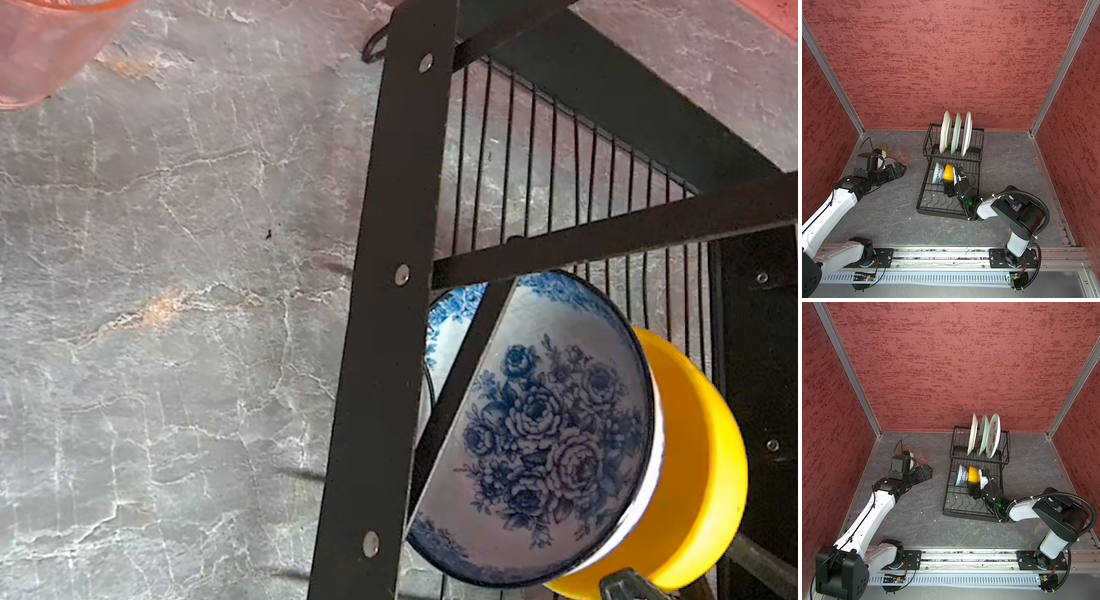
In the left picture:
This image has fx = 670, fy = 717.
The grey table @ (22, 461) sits 22.0 centimeters from the camera.
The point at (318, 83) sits 33.8 centimeters from the camera.
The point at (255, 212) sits 30.2 centimeters from the camera.
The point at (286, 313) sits 30.5 centimeters from the camera.
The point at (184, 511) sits 25.8 centimeters from the camera.
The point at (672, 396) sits 30.3 centimeters from the camera.
